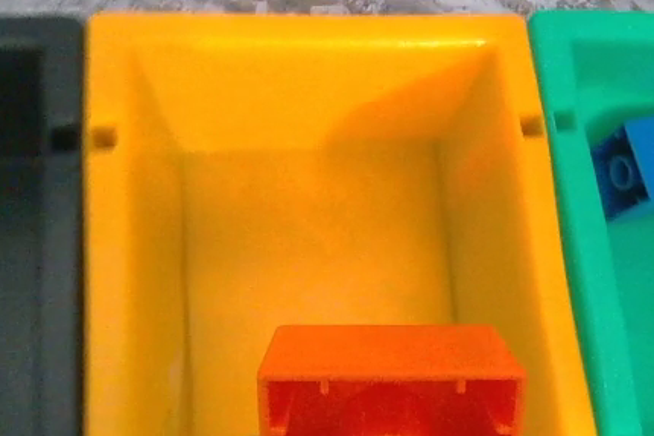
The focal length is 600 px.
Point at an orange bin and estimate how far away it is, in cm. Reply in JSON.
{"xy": [295, 170], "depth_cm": 22.9}
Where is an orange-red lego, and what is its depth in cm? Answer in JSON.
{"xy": [390, 423], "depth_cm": 6.6}
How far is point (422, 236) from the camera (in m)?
0.230
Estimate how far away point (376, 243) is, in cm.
22.8
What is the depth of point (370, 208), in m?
0.230
